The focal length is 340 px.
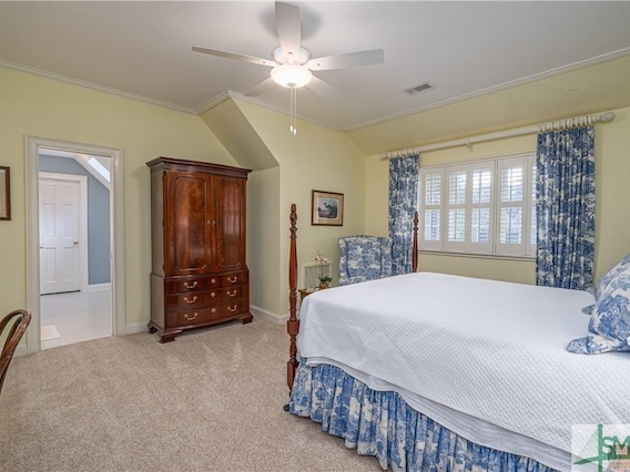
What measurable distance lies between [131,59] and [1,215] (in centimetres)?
185

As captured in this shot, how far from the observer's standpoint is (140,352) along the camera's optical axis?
3.39m

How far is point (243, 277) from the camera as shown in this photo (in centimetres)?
432

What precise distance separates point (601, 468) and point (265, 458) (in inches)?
58.9

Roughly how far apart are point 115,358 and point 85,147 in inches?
85.2

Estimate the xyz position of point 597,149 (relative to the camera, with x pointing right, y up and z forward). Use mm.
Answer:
(2862, 883, 3318)

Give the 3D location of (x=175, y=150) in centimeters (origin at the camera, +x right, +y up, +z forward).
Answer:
(-170, 105, 425)

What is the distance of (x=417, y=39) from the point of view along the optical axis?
2.58m

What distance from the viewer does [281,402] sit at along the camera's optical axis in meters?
2.40

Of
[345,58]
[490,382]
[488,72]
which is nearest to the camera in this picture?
[490,382]

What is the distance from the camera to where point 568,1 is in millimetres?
2081

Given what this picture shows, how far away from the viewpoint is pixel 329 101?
3.92 metres

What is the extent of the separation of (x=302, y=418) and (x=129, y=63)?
129 inches

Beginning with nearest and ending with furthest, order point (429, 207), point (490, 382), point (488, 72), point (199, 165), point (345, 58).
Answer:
point (490, 382), point (345, 58), point (488, 72), point (199, 165), point (429, 207)

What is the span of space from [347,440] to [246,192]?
355 cm

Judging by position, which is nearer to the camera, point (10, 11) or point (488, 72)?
point (10, 11)

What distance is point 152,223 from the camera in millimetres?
4084

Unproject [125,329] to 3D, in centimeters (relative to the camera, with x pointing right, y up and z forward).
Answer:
(-212, -105, 394)

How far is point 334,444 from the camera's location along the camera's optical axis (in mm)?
1945

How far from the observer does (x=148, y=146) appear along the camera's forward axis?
4047 millimetres

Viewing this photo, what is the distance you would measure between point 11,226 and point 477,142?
501 cm

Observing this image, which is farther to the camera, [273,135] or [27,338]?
[273,135]

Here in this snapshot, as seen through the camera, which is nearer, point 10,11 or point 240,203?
point 10,11
